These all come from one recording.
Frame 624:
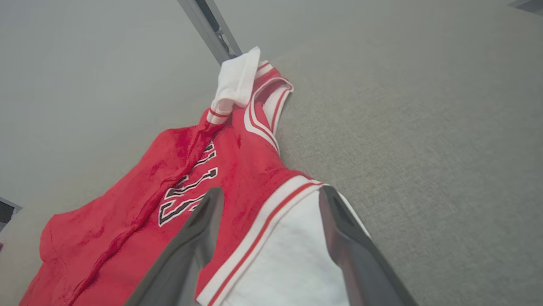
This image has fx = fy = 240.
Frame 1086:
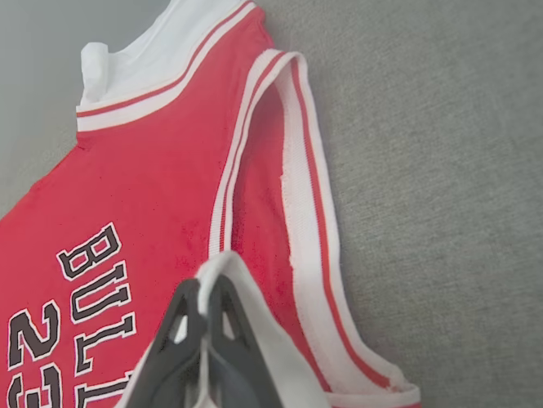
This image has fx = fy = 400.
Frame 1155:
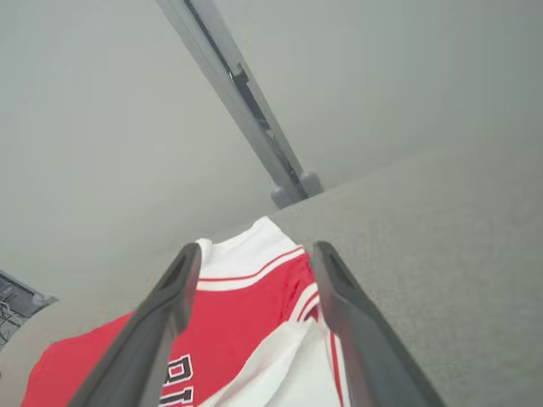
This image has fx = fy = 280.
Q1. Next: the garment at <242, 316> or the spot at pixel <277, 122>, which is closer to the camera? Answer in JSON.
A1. {"value": "garment at <242, 316>"}

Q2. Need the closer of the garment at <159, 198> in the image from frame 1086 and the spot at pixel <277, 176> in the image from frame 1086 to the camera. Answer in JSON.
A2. {"value": "spot at pixel <277, 176> in the image from frame 1086"}

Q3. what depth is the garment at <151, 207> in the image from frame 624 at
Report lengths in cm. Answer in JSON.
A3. {"value_cm": 25.4}

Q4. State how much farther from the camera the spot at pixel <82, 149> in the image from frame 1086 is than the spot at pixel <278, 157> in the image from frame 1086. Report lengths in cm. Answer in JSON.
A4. {"value_cm": 11.4}

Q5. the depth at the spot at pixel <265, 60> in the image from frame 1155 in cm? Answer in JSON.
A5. {"value_cm": 48.1}

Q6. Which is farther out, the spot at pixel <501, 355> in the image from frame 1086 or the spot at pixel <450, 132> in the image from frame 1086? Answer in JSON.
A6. {"value": "spot at pixel <450, 132> in the image from frame 1086"}

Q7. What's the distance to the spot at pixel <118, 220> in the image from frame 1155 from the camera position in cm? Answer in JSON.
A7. {"value_cm": 70.0}

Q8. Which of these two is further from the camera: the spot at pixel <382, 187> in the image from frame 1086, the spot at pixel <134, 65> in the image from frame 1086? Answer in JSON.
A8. {"value": "spot at pixel <134, 65> in the image from frame 1086"}

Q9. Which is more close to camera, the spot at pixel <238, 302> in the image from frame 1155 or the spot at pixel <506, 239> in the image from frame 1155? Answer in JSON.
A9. {"value": "spot at pixel <506, 239> in the image from frame 1155"}

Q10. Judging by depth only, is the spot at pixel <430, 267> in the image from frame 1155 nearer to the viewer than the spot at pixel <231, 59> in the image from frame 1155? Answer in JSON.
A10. {"value": true}

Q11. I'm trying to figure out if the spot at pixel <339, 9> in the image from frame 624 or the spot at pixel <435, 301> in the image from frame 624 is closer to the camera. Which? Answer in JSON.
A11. {"value": "spot at pixel <435, 301> in the image from frame 624"}

